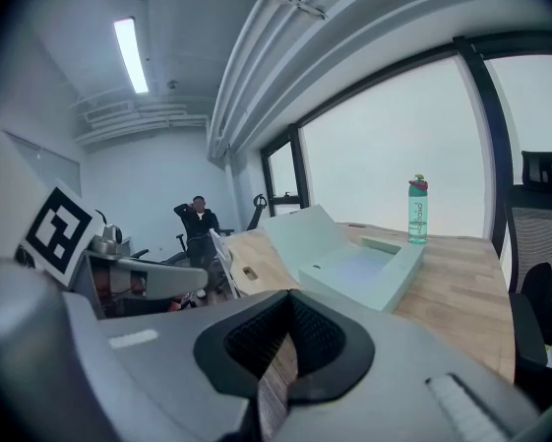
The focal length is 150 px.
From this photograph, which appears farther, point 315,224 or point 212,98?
point 212,98

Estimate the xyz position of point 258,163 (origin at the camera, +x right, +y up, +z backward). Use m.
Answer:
(-0.308, 0.960, -2.383)

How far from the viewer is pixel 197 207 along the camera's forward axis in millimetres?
2150

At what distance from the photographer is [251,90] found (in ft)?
3.516

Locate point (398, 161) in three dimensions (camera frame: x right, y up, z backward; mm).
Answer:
(810, 392, -744)

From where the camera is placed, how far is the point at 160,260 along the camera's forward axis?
2594 mm

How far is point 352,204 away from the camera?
1184 millimetres

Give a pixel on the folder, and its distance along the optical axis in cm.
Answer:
(361, 262), 42.0 cm

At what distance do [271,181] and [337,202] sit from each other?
1367 millimetres

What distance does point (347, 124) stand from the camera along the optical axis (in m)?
1.005

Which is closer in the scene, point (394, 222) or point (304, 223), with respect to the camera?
point (304, 223)

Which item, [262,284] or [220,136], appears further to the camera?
[220,136]

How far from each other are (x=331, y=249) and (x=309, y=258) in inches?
4.24

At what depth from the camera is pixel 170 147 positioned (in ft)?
7.957

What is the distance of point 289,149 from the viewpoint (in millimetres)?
1768

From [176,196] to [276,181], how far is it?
77.77 inches

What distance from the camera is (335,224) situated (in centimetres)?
62.5

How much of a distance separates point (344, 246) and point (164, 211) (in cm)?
315.4
